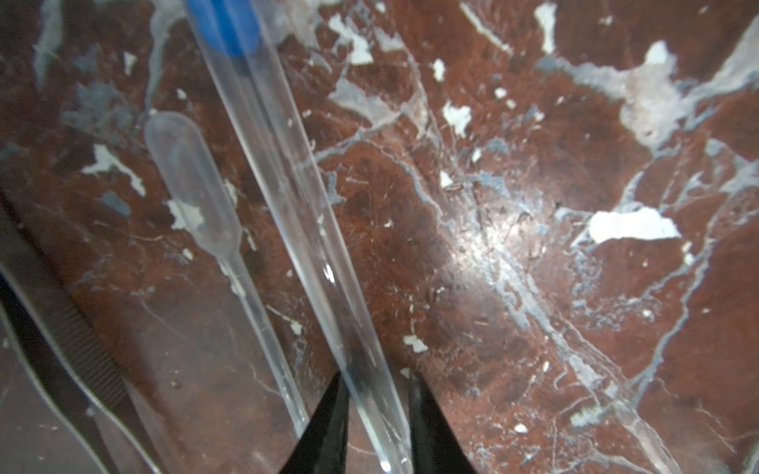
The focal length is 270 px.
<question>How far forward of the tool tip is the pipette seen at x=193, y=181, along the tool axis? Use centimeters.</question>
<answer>about 1.4 cm</answer>
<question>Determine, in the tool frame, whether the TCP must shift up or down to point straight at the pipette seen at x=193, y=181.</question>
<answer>up</answer>
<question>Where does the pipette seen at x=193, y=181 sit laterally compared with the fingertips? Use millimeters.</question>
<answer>52 mm left</answer>
